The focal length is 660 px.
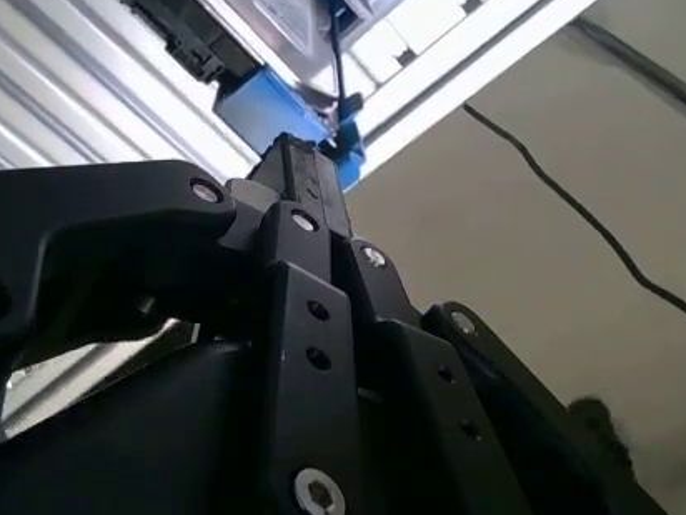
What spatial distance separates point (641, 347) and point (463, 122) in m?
0.81

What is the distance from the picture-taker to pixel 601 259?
4.988 ft

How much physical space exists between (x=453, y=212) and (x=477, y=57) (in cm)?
107.9

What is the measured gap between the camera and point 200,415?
0.255ft

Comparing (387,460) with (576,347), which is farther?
(576,347)

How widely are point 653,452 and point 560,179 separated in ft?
3.33

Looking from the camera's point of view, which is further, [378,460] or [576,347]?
[576,347]

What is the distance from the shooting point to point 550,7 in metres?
0.32

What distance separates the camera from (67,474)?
6.3cm

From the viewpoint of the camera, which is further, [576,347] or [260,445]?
[576,347]

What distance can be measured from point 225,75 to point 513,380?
0.11 metres

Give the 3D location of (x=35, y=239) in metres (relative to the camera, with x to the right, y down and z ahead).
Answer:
(-0.038, -0.002, 0.079)

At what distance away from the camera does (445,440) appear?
0.275 feet

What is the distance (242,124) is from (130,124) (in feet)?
0.64

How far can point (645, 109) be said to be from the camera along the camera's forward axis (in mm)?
1297

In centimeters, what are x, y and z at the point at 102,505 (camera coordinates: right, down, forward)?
(-2.3, 2.3, 6.2)

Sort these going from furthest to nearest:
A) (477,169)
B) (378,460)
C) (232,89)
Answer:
(477,169)
(232,89)
(378,460)

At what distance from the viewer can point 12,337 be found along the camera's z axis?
0.219ft

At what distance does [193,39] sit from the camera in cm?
16.3

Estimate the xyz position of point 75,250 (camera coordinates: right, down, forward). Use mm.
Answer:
(-37, -1, 88)

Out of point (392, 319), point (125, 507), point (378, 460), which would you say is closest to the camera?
point (125, 507)

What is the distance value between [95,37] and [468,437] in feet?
0.97

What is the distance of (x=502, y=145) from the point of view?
1.31 metres
